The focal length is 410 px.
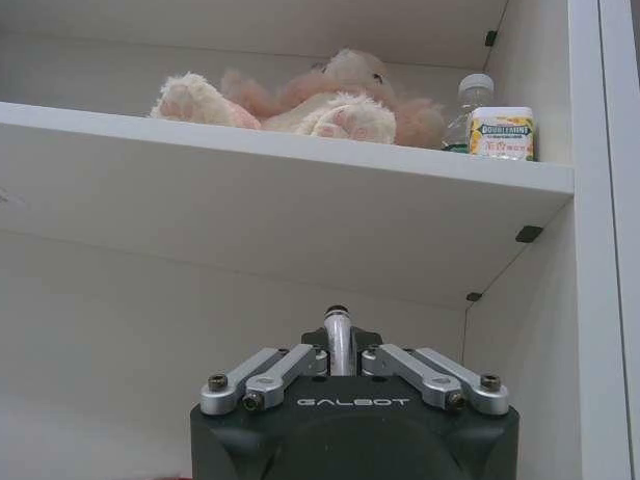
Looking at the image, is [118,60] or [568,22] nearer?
[568,22]

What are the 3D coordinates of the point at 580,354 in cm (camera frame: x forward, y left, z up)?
(18.0, -11.7, -5.1)

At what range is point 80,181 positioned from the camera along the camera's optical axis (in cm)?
33.0

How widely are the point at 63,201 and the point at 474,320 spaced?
40.4cm

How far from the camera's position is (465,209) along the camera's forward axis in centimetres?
24.8

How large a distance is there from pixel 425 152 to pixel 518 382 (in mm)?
151

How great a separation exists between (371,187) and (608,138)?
13.4 centimetres

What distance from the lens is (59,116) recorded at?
0.877 feet

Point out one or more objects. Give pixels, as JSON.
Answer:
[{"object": "thin silver pen", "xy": [339, 339]}]

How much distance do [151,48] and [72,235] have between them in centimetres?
34.1

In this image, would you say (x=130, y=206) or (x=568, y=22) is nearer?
(x=568, y=22)

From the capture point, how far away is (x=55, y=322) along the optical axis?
0.463m

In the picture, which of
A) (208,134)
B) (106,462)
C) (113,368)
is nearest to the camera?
(208,134)

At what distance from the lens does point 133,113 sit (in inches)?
23.09

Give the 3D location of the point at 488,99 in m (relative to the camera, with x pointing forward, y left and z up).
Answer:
(0.383, -0.159, 0.133)

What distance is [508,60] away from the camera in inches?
16.43

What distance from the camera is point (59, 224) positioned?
0.451 m

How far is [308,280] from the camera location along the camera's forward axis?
17.33 inches
